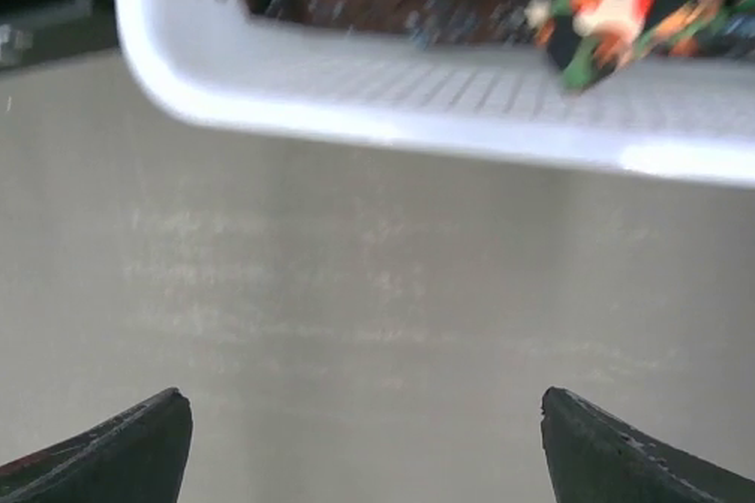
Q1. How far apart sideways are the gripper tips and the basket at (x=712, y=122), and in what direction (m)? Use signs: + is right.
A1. 0.121

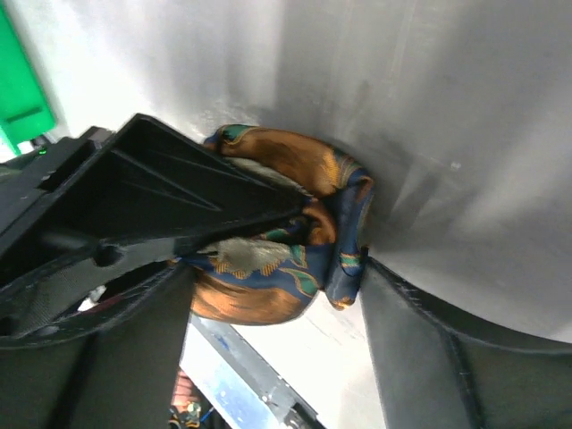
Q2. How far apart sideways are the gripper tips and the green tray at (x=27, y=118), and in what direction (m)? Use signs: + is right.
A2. -0.302

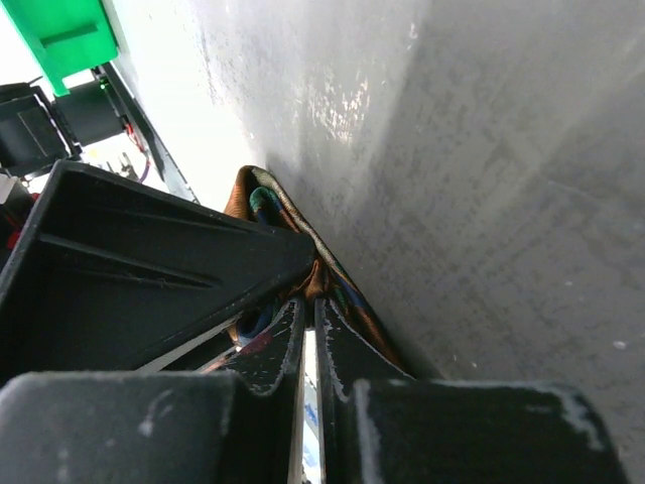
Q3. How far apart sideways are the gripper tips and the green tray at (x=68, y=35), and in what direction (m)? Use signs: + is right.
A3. -0.187

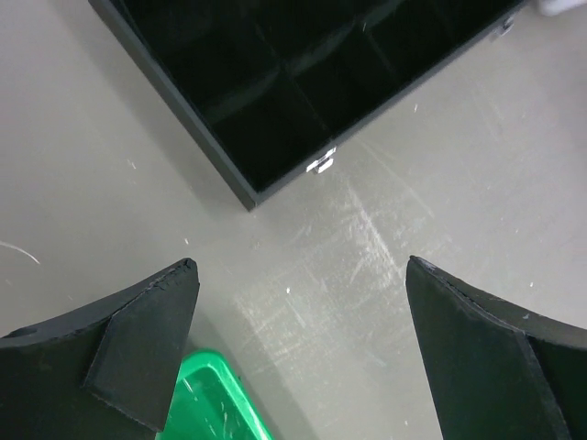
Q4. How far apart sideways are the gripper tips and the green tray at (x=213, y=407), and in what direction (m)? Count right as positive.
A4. -0.079

